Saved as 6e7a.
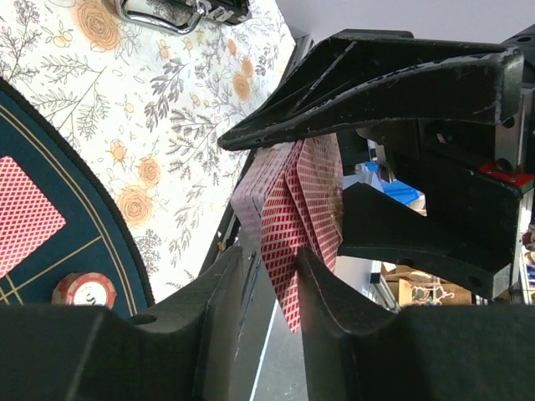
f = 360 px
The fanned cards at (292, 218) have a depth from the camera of 146 millimeters.
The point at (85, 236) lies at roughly 297 millimeters from the camera.
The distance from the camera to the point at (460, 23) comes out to 651 millimeters.
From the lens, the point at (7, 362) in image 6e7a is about 31 millimeters away.
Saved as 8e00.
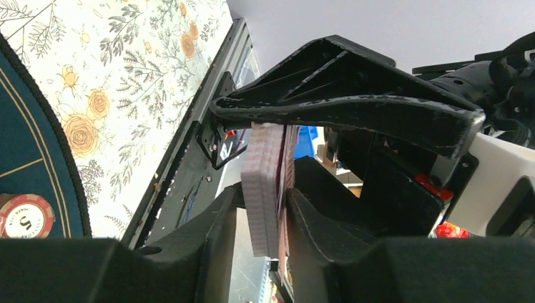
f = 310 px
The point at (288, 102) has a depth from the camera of 159 millimeters.
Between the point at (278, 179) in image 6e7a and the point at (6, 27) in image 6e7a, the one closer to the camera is the point at (278, 179) in image 6e7a.
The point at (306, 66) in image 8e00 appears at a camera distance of 182 millimeters.
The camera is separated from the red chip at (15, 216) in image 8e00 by 208 millimeters.
